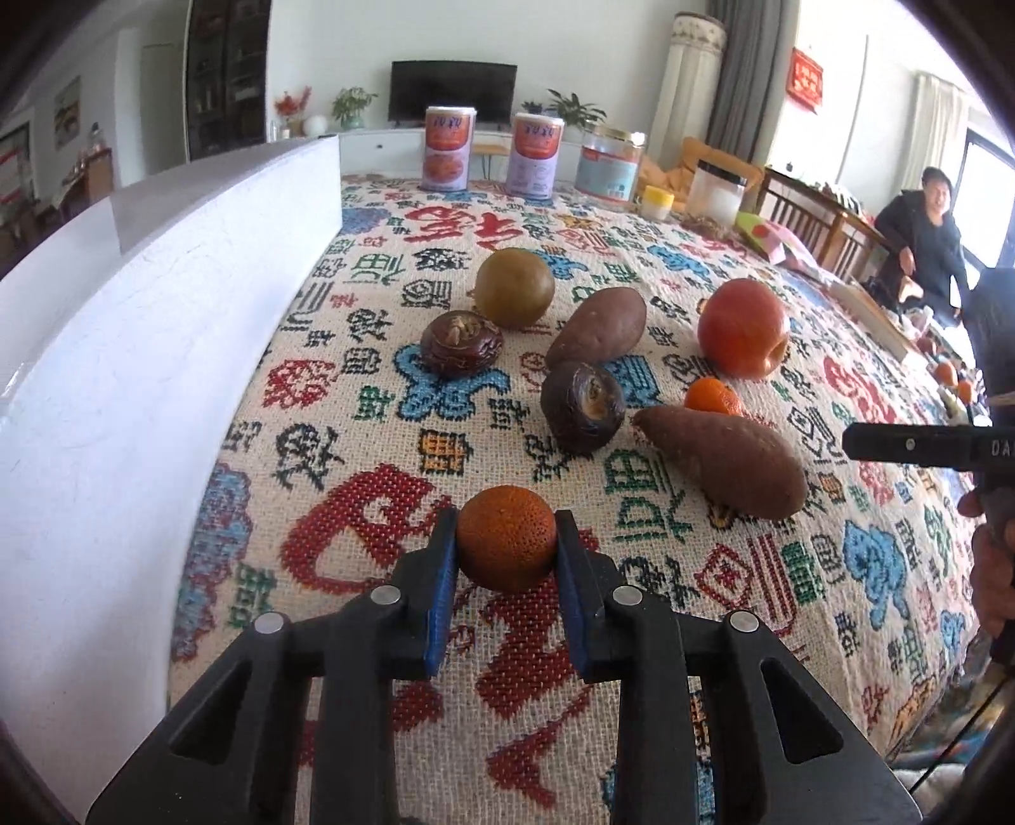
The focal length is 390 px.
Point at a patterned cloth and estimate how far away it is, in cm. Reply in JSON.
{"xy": [330, 356], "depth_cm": 20.0}
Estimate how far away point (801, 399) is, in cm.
23.4
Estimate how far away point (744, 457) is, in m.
0.141
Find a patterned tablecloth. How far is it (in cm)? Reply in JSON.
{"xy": [356, 546], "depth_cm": 13.0}
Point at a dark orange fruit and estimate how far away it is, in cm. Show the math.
Location: (506, 546)
Opposite edges: (457, 539), (556, 539)
Span in the image = 556 - 457 = 99 px
Real span ≈ 2.7 cm
Distance = focal length × real span / span in the image = 390 × 2.7 / 99 = 10.6 cm
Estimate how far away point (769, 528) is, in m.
0.153
